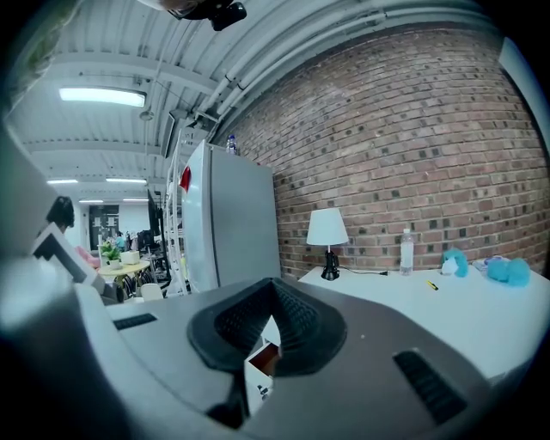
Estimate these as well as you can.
please estimate depth for the surface at 222,211
Measure in centimetres. Number only. Answer: 63.1
camera to the surface at 349,158 distance pls
Measure in centimetres. Number only. Answer: 64.9
Given the surface at 253,230 and the surface at 169,164, return the one closer to the camera. Answer: surface at 253,230
how far apart the surface at 228,244 and the surface at 349,158
Measure in centimetres. Number only. Answer: 82.2
what's the real distance the surface at 253,230 to the surface at 169,164
Measure in centimetres. Number only. Answer: 379.7
I'd like the distance from the camera to the surface at 204,192. Measure in centimetres. Number only. Answer: 56.0
Report the depth value at the surface at 367,223. Measure in centimetres. Number only. Answer: 60.4
i need the depth for the surface at 228,244
Measure in centimetres. Number only. Answer: 63.9
